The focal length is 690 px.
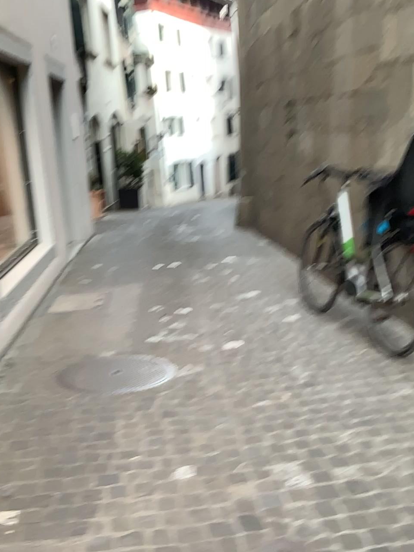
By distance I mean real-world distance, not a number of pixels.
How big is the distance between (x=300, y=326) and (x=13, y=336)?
200 centimetres

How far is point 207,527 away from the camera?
250 cm

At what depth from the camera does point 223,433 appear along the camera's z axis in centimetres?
326

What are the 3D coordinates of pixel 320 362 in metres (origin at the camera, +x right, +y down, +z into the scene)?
(0.68, 0.52, 4.08)

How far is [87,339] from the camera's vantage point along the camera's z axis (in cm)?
481

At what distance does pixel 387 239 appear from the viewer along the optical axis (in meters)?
4.05

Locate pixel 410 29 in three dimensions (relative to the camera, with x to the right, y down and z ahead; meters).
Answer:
(1.31, -1.58, 4.54)

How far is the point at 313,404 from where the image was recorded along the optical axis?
350 cm

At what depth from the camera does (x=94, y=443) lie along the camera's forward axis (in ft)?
10.7

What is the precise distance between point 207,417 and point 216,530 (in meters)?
1.00

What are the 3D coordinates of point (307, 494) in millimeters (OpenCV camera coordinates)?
(396, 864, 2664)

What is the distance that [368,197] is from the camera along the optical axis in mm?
4102

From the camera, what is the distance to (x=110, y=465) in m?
3.02

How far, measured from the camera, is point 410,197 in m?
3.83
